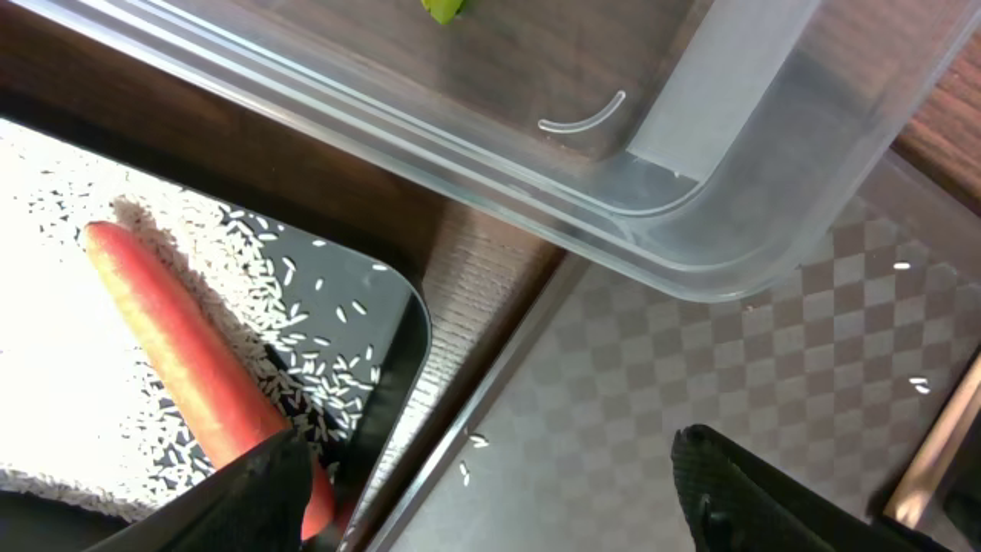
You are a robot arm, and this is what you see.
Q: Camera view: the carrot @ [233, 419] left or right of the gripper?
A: My answer: left.
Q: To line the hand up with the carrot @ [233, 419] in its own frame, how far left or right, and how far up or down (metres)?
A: You'd move 0.095 m left and 0.055 m down.
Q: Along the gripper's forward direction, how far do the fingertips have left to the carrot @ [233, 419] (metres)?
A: The carrot @ [233, 419] is 0.069 m ahead.
